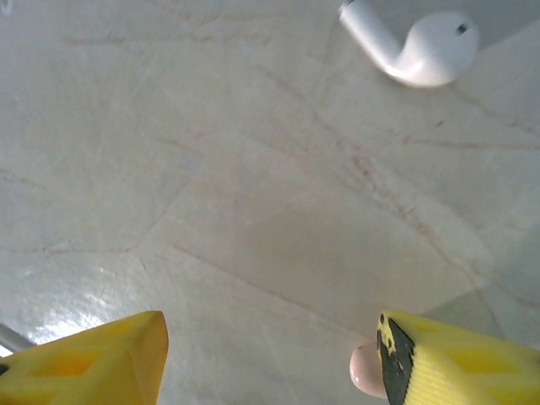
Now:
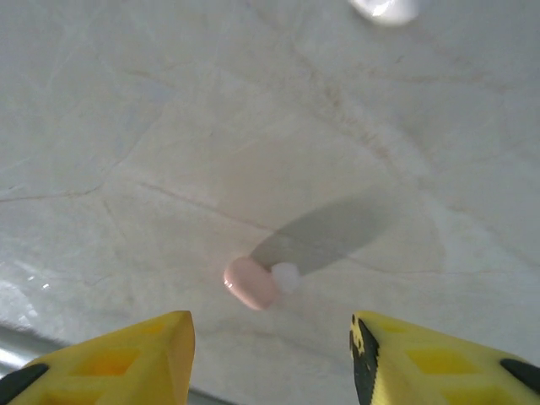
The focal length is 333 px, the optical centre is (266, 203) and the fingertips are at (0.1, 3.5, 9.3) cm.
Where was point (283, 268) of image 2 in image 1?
[312, 346]
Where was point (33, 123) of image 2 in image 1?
[87, 186]
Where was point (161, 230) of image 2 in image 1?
[190, 292]
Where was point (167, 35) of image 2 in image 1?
[195, 106]
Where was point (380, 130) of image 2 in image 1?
[419, 203]
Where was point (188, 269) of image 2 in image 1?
[215, 334]
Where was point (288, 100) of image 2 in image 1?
[313, 169]
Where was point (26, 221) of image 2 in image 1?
[80, 271]
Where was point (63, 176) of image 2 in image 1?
[109, 234]
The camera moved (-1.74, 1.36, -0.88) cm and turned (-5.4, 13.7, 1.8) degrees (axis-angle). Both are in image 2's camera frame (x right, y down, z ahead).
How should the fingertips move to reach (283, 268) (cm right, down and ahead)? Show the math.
Match in image 1: (312, 346)
Lens distortion: small
With the camera's turn undone = (312, 346) rotated by (5.4, -13.7, -1.8) degrees = (236, 309)
Parallax in x = 236 − 283 = -47 px
Pixels from centre = 236 − 266 = -30 px
Depth = (focal length × move right − pixels from centre × move ahead) / parallax = (333 × (-1.74) − (-30) × (-0.88)) / (-47) = (-579.42 − 26.4) / (-47) = -605.82 / (-47) = 12.9 cm
Right of the camera = (x − centre x) × depth / focal length = (283 − 266) × 12.9 / 333 = 0.7 cm
Down from the camera = (y − centre y) × depth / focal length = (268 − 203) × 12.9 / 333 = 2.5 cm
From the fingertips = (right, down, depth) − fingertips = (0.7, 2.5, 12.9) − (0.1, 3.5, 9.3) = (0.6, -1.0, 3.6) cm
Between the fingers? no
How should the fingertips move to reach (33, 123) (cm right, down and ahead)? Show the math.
Match in image 1: (87, 186)
Lens distortion: small
With the camera's turn undone = (87, 186) rotated by (5.4, -13.7, -1.8) degrees = (-37, 156)
Parallax in x = -37 − 33 = -70 px
Pixels from centre = -37 − 266 = -303 px
Depth = (focal length × move right − pixels from centre × move ahead) / parallax = (333 × (-1.74) − (-303) × (-0.88)) / (-70) = (-579.42 − 266.64) / (-70) = -846.06 / (-70) = 12.1 cm
Right of the camera ≈ -8.6 cm
Down from the camera ≈ -3.0 cm
From the fingertips = (right, down, depth) − fingertips = (-8.6, -3.0, 12.1) − (0.1, 3.5, 9.3) = (-8.7, -6.5, 2.8) cm
Between the fingers? no
